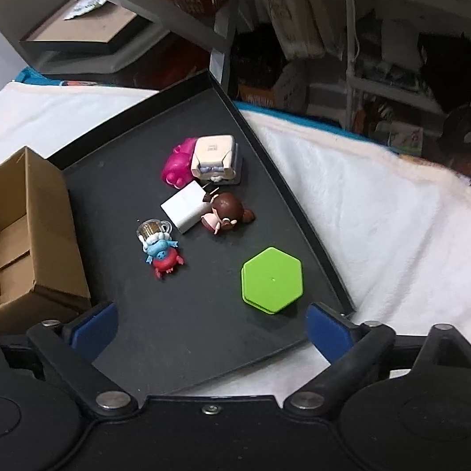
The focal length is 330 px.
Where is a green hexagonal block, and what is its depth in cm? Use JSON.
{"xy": [271, 280], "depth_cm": 25.4}
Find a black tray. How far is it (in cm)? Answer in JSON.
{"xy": [201, 317], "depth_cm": 30.5}
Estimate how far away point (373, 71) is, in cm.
58.5
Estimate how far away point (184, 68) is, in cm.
79.6
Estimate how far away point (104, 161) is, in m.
0.434
